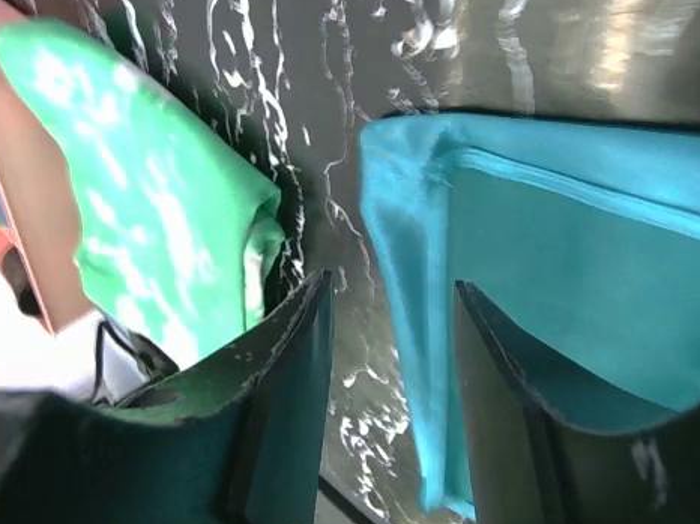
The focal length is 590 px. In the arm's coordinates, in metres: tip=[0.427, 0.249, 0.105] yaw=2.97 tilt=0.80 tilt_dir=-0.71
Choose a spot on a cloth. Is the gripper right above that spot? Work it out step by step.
Cloth: at (693, 266)
Where the gripper would land: (555, 179)
Gap right in the image ~ 0.049 m
Gap up in the image ~ -0.019 m
Image right, in the arm's axes = (cos(yaw), sin(yaw)) = (cos(2.97), sin(2.97)) = (-0.985, 0.171)
Image up, in the arm's axes = (-sin(yaw), cos(yaw)) = (-0.171, -0.985)
Move = gap right * image right + gap up * image up = 0.049 * (-0.985, 0.171) + (-0.019) * (-0.171, -0.985) = (-0.045, 0.027) m
Target = tip + move = (0.427, 0.249) + (-0.045, 0.027) = (0.382, 0.276) m
Distance to move = sqrt((-0.045)**2 + 0.027**2) = 0.052 m
Lined up (within 0.02 m)? 0.052 >= 0.02, so no
